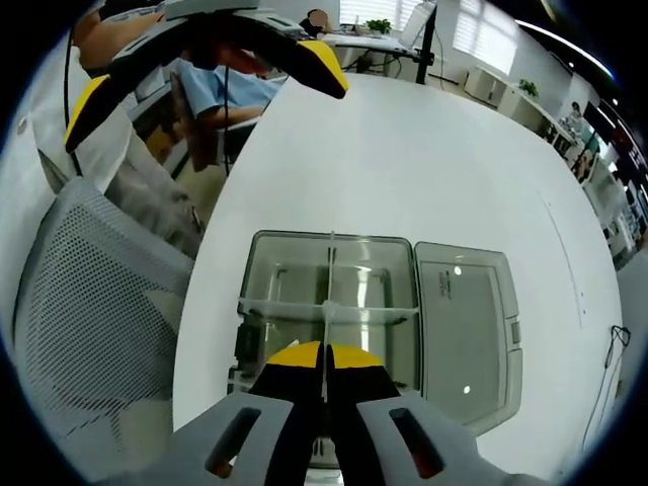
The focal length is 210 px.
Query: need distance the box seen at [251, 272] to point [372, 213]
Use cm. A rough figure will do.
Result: 14 cm
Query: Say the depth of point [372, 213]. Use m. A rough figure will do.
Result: 0.22 m
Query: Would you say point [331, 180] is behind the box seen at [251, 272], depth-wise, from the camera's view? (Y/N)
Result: Y
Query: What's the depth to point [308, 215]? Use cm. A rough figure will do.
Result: 22 cm
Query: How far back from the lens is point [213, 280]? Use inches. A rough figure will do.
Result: 7 in
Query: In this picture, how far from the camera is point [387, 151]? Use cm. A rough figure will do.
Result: 27 cm
